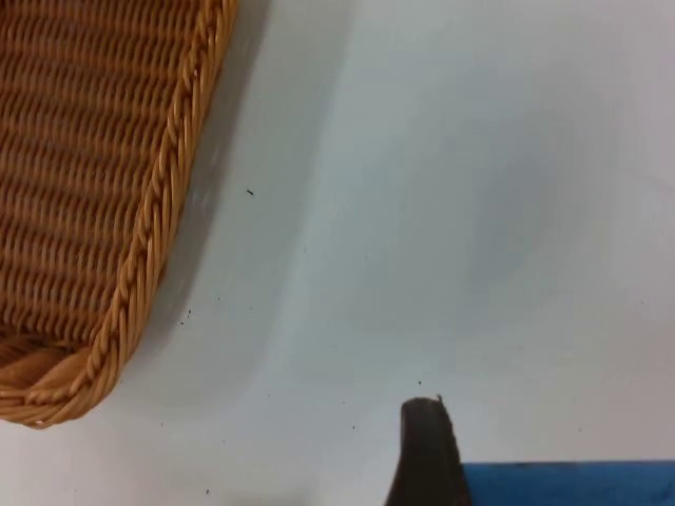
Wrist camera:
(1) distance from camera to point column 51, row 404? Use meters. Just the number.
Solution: 0.276
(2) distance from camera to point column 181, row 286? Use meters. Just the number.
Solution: 0.350
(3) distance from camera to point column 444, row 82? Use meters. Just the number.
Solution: 0.353
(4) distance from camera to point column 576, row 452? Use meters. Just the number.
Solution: 0.308
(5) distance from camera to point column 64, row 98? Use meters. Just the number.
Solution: 0.369
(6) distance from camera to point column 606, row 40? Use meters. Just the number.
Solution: 0.345
